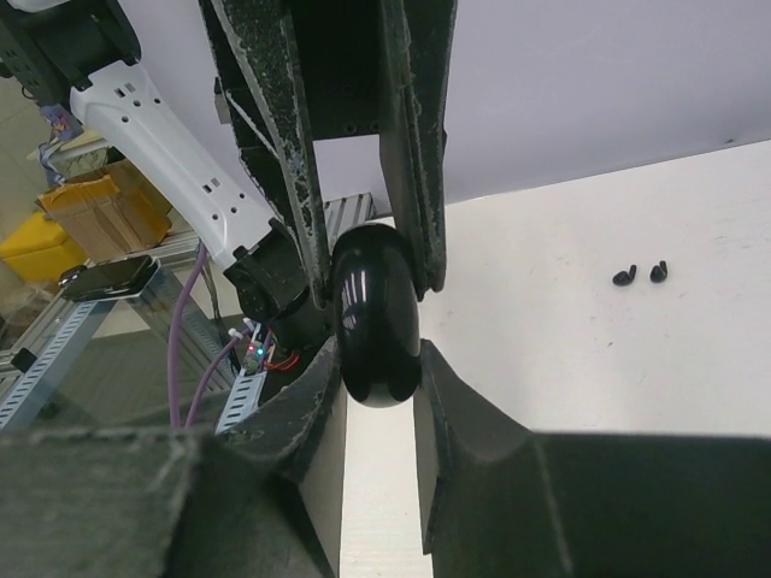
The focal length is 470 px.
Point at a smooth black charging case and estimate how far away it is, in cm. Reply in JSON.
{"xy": [377, 319], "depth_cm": 10.7}
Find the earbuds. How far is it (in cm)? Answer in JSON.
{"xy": [622, 278], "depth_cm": 47.1}
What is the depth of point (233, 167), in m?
0.754
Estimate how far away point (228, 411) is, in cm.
51.0
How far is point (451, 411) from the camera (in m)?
0.089
